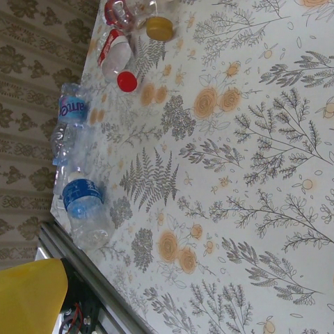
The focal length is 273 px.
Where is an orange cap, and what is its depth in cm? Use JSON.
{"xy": [159, 28], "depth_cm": 41.0}
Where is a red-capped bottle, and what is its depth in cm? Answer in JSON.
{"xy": [113, 52], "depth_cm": 50.9}
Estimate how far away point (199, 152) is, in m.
0.34
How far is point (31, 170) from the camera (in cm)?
73.0
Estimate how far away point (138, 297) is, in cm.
38.7
